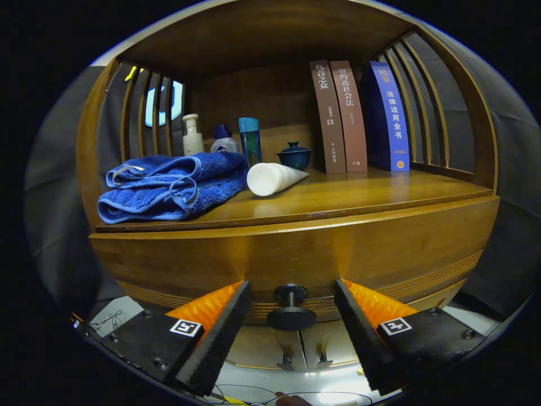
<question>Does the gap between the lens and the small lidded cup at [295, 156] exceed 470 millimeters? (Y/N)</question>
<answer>N</answer>
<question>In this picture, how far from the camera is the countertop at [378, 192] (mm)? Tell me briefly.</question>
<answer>I'd say 157 millimeters.</answer>
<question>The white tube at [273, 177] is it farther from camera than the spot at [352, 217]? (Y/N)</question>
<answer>Y</answer>
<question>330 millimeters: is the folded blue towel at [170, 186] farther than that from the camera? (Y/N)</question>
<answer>N</answer>
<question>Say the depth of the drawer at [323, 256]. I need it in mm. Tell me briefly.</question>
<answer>Somewhere near 121 millimeters.</answer>
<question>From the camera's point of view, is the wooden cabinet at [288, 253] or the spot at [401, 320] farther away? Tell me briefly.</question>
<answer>The wooden cabinet at [288, 253] is more distant.</answer>
